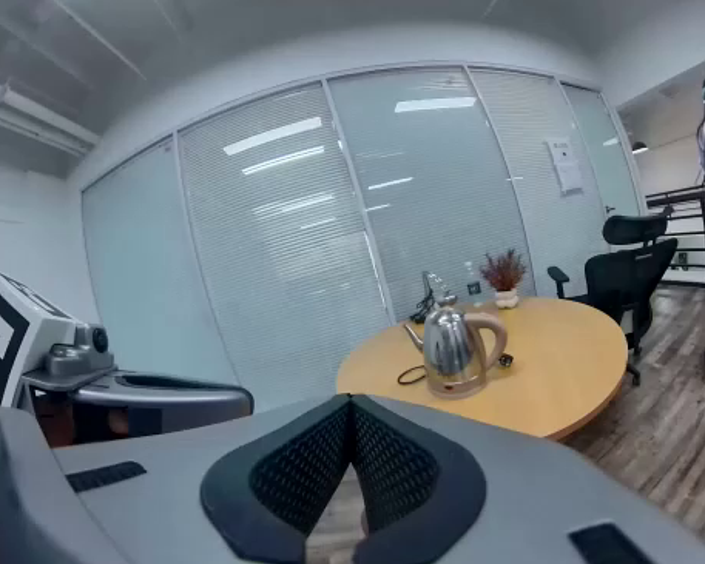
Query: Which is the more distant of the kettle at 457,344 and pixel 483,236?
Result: pixel 483,236
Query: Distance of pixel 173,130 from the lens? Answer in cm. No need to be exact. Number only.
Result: 118
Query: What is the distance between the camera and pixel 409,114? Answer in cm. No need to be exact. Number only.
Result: 129
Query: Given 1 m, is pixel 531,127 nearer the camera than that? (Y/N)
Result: N.
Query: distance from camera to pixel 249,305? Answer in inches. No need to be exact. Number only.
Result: 51
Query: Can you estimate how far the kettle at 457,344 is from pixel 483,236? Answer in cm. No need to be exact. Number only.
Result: 114
